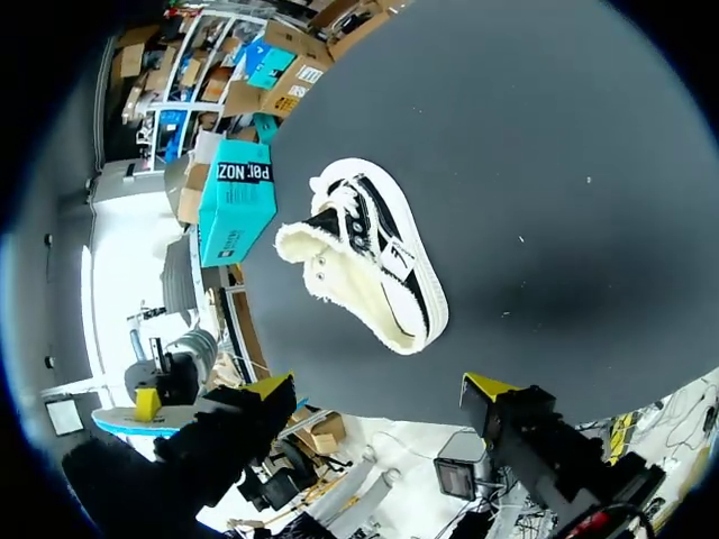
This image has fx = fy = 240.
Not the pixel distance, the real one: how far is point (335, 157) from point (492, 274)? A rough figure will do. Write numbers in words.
Twelve inches.
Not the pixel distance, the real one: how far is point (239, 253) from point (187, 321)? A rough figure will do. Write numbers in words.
One hundred six inches.
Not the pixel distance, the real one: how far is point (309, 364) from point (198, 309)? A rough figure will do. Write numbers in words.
One hundred twelve inches.
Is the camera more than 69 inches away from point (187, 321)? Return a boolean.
True
